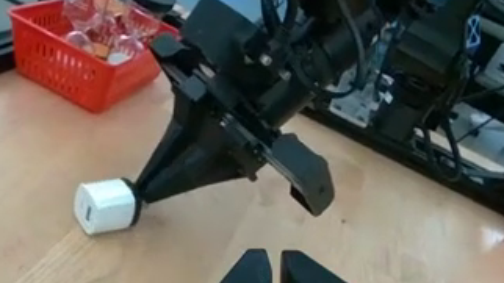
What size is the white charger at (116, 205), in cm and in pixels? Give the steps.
Actual span ≈ 4.3 cm
Edge pixels: (74, 211), (139, 202)
Apparent span = √((139 - 74)² + (211 - 202)²) = 66 px
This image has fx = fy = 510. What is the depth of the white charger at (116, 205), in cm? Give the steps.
Distance from the camera = focal length · actual span / apparent span = 510 · 4.3 / 66 = 33.2 cm
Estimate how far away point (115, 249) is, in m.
0.330
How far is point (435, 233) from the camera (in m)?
0.505
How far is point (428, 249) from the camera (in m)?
0.478
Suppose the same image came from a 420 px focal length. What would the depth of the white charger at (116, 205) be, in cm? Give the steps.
Distance from the camera = focal length · actual span / apparent span = 420 · 4.3 / 66 = 27.4 cm
